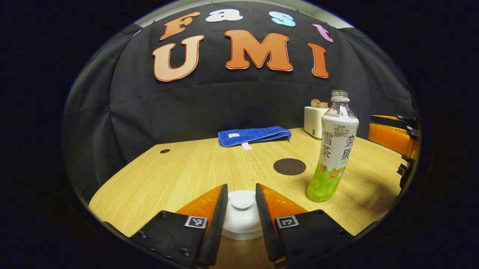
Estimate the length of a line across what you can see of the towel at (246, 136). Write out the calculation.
True span ≈ 35.9 cm
Edges: (218, 139), (291, 133)
Span in pixels = √((291 - 218)² + (139 - 133)²) = 73 px
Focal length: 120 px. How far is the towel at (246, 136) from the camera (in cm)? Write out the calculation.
Depth = focal length · true span / span in pixels = 120 · 35.9 / 73 = 59.0 cm
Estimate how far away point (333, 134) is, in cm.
12.8
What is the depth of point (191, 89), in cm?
54.0
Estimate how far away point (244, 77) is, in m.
0.541
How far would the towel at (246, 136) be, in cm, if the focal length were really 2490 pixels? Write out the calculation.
Depth = focal length · true span / span in pixels = 2490 · 35.9 / 73 = 1224.5 cm
